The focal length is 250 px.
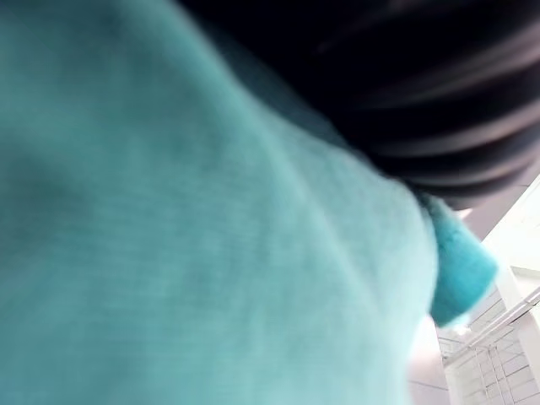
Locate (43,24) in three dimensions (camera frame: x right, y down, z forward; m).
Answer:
(-0.036, -0.029, 0.038)

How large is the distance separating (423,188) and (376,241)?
0.035m

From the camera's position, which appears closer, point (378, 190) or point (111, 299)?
point (111, 299)

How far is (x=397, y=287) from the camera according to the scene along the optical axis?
2.49 inches

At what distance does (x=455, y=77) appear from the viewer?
49 millimetres

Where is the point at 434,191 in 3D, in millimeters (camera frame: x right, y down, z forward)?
(51, -6, 83)

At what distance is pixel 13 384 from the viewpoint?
0.105 feet

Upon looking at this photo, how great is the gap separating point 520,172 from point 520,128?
0.022 meters

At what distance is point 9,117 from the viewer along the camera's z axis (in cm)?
3.6

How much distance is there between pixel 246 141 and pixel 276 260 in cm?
2.3

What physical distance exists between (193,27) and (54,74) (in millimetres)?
24

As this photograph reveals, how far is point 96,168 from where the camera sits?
0.040 metres

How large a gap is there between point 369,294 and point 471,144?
43 mm

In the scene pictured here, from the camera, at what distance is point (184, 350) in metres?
0.041

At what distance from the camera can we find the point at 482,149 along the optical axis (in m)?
0.063

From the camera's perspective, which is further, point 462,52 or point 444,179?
point 444,179

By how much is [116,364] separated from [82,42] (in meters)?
0.050

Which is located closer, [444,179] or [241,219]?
[241,219]

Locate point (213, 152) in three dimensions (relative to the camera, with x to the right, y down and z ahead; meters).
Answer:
(-0.012, -0.011, 0.046)

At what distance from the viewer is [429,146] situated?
62mm

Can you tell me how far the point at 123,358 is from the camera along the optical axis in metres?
0.037
